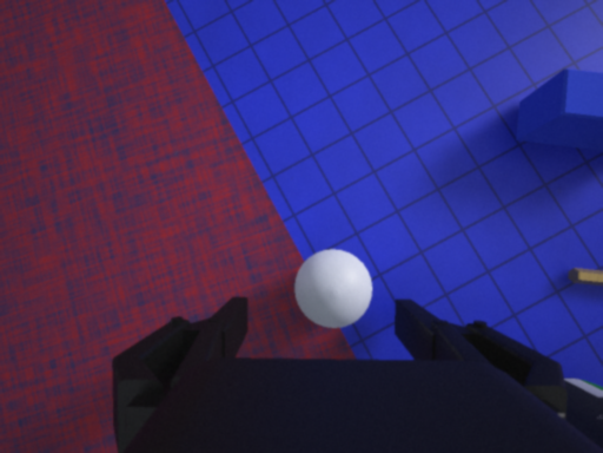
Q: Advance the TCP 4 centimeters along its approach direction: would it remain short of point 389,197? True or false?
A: False
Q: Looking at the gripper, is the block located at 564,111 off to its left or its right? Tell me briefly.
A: With the gripper as reference, the block located at 564,111 sits to the right.
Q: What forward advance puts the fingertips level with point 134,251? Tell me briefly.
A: In the gripper's forward direction, the gap from the tips to point 134,251 measures 2 centimeters.
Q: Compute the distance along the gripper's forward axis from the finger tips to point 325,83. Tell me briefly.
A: Point 325,83 lies ahead of the gripper tips, along the gripper axis, by 3 centimeters.
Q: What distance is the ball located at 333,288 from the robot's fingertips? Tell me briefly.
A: The gap between the jaw tips and the ball located at 333,288 is about 3 centimeters.
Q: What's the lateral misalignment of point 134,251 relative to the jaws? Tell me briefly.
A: In the left-right direction, point 134,251 is displaced from the claw by 11 centimeters left.
